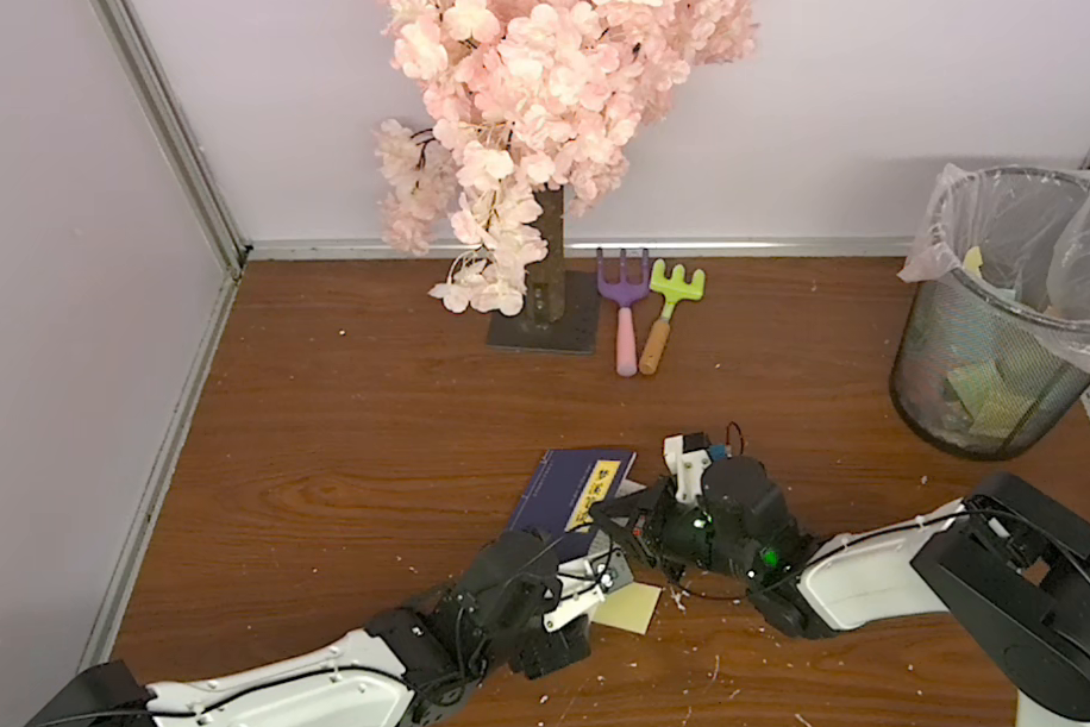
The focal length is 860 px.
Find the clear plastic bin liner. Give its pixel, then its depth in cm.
(1077, 262), 94.9 cm
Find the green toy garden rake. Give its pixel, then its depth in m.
(671, 290), 1.187 m
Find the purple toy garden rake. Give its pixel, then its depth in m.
(624, 292), 1.187 m
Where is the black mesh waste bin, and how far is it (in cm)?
(972, 374), 94.1 cm
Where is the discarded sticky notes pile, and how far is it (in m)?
(996, 409), 0.917 m
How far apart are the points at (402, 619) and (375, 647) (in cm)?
4.5
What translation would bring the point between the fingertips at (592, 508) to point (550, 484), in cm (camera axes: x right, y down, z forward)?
-4.7, -1.1, 7.5
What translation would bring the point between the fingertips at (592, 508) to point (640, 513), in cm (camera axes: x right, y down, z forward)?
4.6, -1.5, -9.0
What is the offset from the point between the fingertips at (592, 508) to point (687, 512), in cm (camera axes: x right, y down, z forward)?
9.1, -1.3, -7.9
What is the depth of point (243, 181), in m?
1.21
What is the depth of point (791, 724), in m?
0.83
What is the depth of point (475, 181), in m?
0.74
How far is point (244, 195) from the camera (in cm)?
121.7
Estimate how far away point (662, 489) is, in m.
0.83
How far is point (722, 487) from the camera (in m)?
0.74
